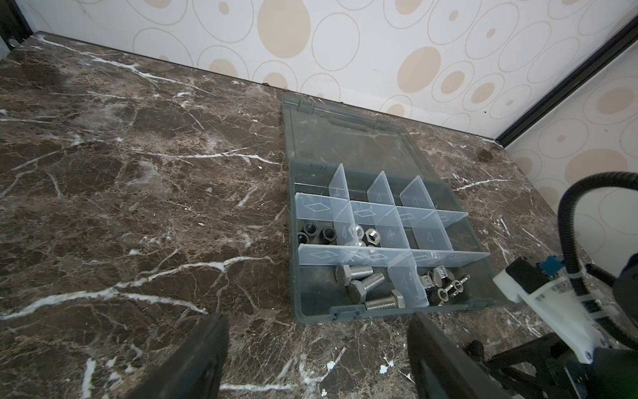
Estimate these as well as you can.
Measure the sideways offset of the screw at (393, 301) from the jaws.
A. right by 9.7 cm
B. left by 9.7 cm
A. right by 9.7 cm
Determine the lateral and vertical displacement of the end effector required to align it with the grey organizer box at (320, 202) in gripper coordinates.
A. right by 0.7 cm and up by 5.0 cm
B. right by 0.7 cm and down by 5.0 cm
B. right by 0.7 cm and down by 5.0 cm
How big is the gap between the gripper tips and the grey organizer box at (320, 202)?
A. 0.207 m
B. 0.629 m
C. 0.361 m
A. 0.207 m
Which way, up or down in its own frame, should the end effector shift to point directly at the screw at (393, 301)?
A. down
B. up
A. down
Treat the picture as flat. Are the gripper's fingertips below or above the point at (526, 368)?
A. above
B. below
A. above
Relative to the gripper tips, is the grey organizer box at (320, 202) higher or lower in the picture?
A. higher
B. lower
A. higher
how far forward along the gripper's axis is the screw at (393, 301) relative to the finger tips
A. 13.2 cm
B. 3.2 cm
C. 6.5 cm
A. 13.2 cm
